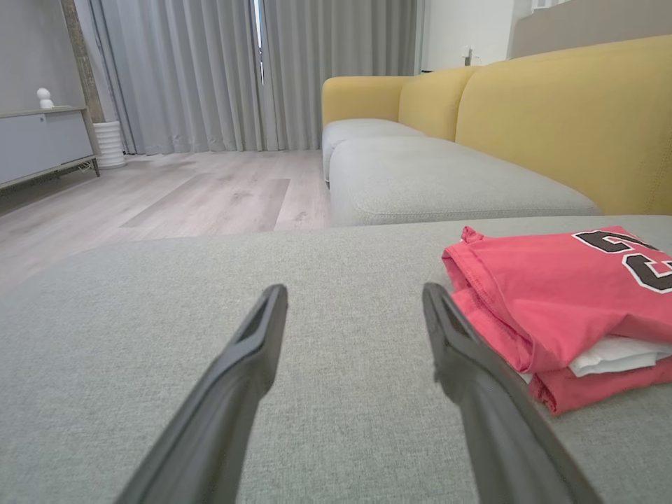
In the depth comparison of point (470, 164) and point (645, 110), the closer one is point (645, 110).
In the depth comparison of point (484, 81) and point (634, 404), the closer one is point (634, 404).
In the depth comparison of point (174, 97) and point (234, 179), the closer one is point (234, 179).
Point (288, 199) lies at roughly 1.95 m from the camera.
